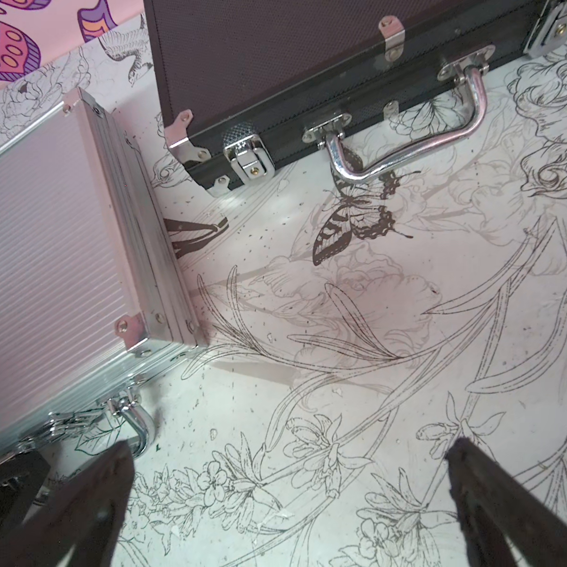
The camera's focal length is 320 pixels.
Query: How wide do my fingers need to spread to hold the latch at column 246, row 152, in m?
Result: about 0.027 m
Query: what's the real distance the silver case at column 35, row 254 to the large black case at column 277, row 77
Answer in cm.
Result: about 19.7 cm
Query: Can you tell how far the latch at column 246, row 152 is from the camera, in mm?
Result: about 215 mm
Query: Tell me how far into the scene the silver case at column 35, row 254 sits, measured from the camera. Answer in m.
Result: about 0.219 m
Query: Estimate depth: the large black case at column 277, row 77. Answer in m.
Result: about 0.199 m
